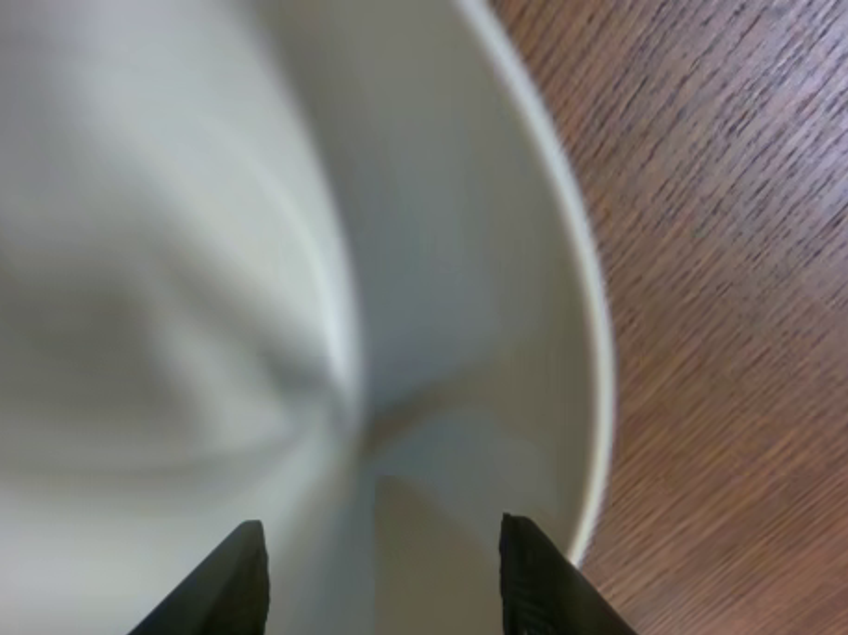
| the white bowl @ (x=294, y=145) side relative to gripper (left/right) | left |
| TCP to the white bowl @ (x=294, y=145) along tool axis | 1.7 inches |
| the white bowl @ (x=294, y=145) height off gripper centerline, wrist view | up by 2.2 inches |
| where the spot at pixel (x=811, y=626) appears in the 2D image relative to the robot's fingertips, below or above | below |
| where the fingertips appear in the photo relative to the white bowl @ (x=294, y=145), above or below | below |
